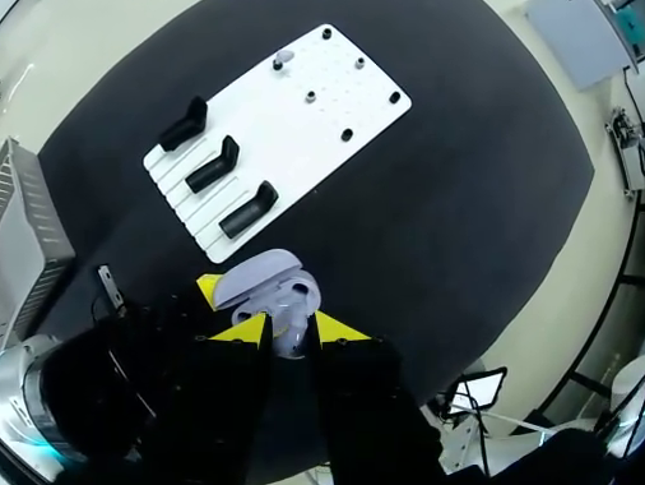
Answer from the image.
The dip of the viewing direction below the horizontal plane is 84 deg.
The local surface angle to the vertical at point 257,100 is 90 deg.
